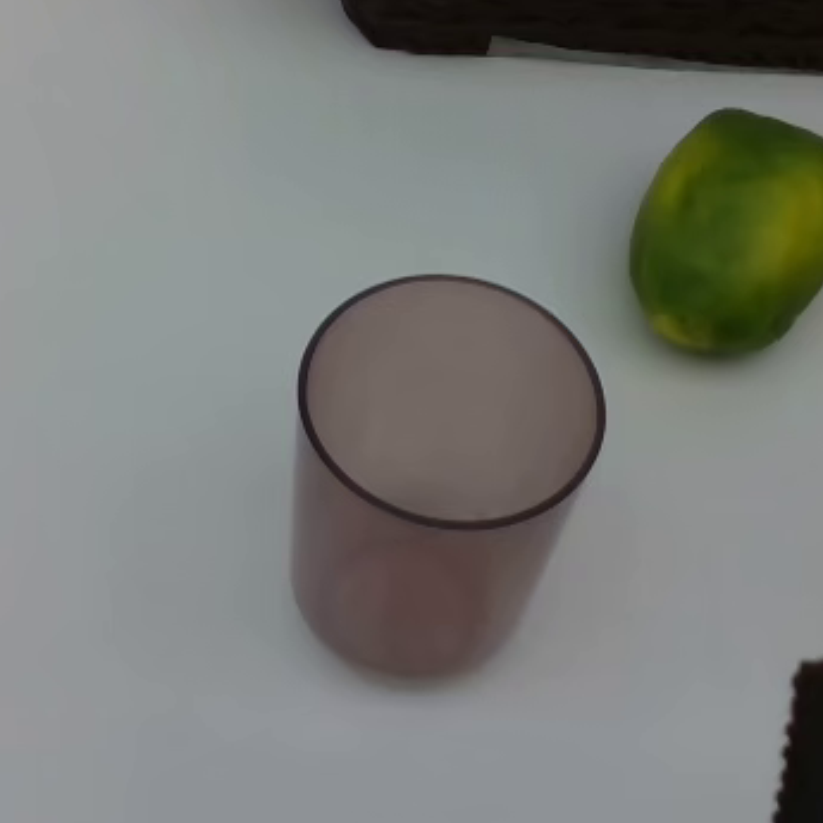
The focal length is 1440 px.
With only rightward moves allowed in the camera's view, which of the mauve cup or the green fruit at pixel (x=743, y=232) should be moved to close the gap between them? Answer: the mauve cup
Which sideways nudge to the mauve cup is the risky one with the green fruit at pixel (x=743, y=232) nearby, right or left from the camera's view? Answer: right
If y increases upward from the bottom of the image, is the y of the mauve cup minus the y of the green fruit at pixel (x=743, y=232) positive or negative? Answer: negative
